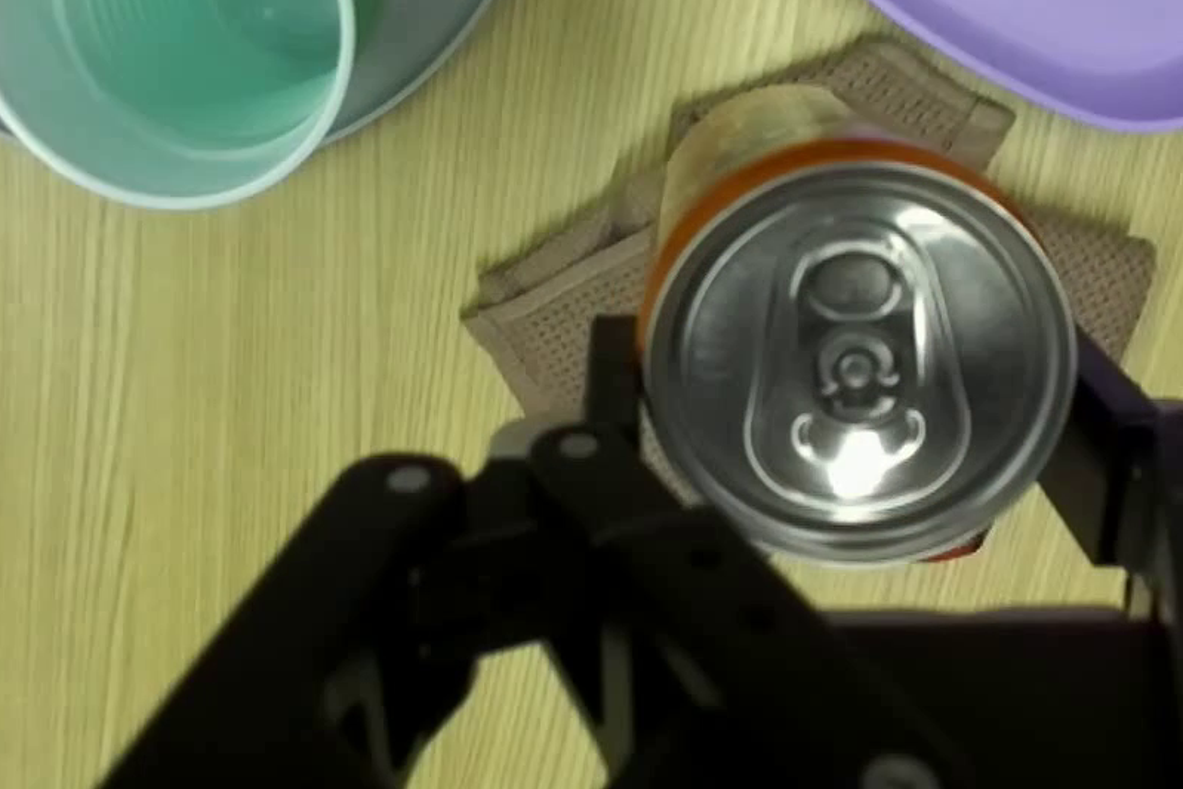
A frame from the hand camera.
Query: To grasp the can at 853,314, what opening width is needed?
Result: Approx. 5.6 cm.
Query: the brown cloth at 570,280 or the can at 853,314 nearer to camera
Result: The can.
